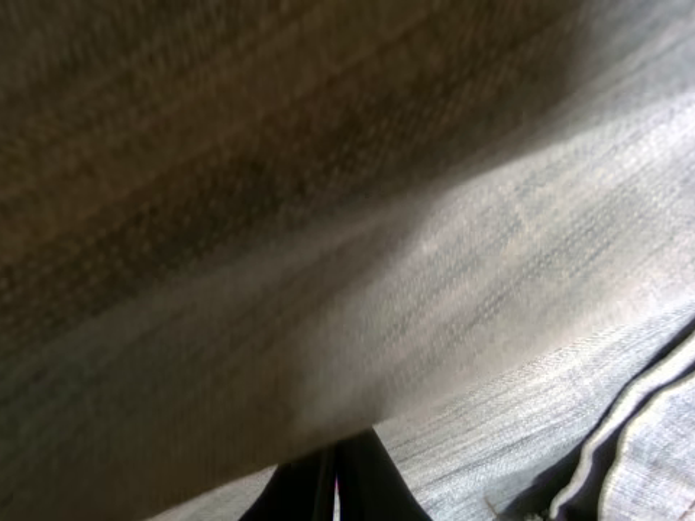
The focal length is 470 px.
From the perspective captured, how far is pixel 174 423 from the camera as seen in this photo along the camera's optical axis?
0.088 metres

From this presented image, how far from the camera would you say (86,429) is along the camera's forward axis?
0.085 meters

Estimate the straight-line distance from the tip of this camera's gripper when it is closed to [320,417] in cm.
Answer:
0.4

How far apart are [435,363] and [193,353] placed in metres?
0.046

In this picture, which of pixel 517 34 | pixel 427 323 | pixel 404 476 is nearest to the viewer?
pixel 517 34

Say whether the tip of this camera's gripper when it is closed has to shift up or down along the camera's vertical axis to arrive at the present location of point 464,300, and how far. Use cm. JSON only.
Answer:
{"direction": "up", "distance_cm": 2.7}

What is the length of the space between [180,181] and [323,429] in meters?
0.058

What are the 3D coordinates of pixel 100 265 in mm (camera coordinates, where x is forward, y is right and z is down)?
(70, -37, 1)

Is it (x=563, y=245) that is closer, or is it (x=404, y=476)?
(x=563, y=245)

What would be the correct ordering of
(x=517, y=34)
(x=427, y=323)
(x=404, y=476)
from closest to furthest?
(x=517, y=34), (x=427, y=323), (x=404, y=476)

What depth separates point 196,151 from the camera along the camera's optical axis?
0.065 meters

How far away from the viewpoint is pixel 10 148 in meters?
0.060

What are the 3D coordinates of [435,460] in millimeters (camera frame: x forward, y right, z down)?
(108, 20, 46)

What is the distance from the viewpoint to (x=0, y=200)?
6.3cm

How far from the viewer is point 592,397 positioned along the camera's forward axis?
0.107m

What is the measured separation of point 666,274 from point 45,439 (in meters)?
0.122

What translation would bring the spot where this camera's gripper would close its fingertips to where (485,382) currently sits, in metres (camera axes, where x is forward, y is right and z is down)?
(0.003, 0.031, -0.008)

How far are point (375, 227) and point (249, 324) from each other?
0.027m

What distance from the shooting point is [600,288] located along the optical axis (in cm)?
9.1

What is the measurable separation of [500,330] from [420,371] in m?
0.017

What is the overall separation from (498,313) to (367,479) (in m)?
0.041

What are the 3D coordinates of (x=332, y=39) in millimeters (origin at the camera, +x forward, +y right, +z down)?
(61, -2, -29)

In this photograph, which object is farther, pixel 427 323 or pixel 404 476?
pixel 404 476

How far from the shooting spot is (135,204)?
0.067 meters

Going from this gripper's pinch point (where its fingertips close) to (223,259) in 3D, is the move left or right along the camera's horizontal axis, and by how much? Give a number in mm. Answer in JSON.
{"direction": "left", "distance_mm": 17}

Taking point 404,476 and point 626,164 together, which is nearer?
point 626,164

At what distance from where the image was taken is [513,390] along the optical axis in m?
0.101
